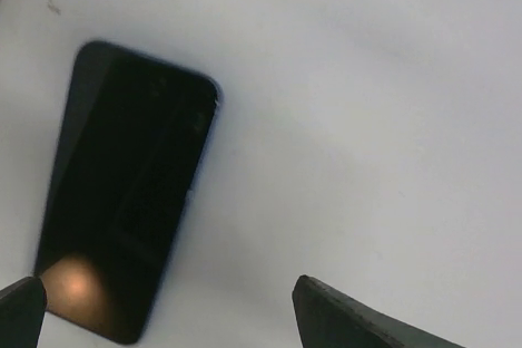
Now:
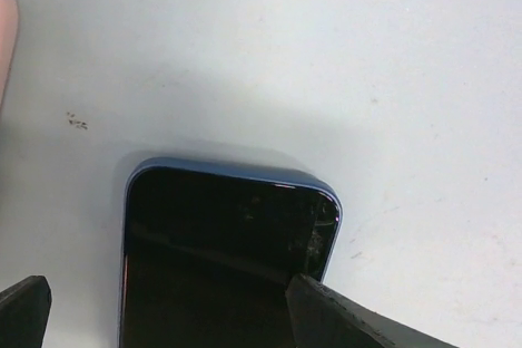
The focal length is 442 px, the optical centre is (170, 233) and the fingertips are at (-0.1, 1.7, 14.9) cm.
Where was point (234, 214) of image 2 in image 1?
[146, 90]
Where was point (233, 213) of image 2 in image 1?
[146, 89]
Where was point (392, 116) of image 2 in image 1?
[270, 37]
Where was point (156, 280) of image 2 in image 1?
[83, 137]
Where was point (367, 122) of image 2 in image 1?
[253, 38]
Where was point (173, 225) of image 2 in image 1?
[102, 91]
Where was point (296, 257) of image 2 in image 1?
[185, 133]
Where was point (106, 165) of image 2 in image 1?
[67, 46]
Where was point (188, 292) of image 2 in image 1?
[105, 152]
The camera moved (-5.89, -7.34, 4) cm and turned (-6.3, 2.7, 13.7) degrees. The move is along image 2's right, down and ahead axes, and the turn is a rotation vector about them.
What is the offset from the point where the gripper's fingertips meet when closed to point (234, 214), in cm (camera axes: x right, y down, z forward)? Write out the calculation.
Match in image 1: (146, 90)
Lens distortion: small
Corrected for the turn = (146, 90) rotated by (6.3, -2.7, -13.7) degrees = (83, 47)
Parallax in y = 47 − 214 = -167 px
Pixels from centre = 47 − 233 = -186 px
Depth = (focal length × move down − pixels from centre × move ahead) ÷ parallax = (442 × (-7.34) − (-186) × 4) ÷ (-167) = (-3244.28 − (-744)) ÷ (-167) = -2500.28 ÷ (-167) = 15.0 cm
Right of the camera = (x − centre x) × depth ÷ focal length = (234 − 170) × 15.0 ÷ 442 = 2.2 cm
Down from the camera = (y − centre y) × depth ÷ focal length = (214 − 233) × 15.0 ÷ 442 = -0.6 cm
From the fingertips = (right, down, depth) − fingertips = (2.2, -0.6, 15.0) − (-0.1, 1.7, 14.9) = (2.3, -2.3, 0.1) cm
Between the fingers? no
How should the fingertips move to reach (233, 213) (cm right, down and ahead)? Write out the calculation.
Match in image 1: (146, 89)
Lens distortion: small
Corrected for the turn = (146, 89) rotated by (6.3, -2.7, -13.7) degrees = (83, 45)
Parallax in y = 45 − 213 = -168 px
Pixels from centre = 45 − 233 = -188 px
Depth = (focal length × move down − pixels from centre × move ahead) ÷ parallax = (442 × (-7.34) − (-188) × 4) ÷ (-168) = (-3244.28 − (-752)) ÷ (-168) = -2492.28 ÷ (-168) = 14.8 cm
Right of the camera = (x − centre x) × depth ÷ focal length = (233 − 170) × 14.8 ÷ 442 = 2.1 cm
Down from the camera = (y − centre y) × depth ÷ focal length = (213 − 233) × 14.8 ÷ 442 = -0.7 cm
From the fingertips = (right, down, depth) − fingertips = (2.1, -0.7, 14.8) − (-0.1, 1.7, 14.9) = (2.2, -2.4, -0.1) cm
Between the fingers? no
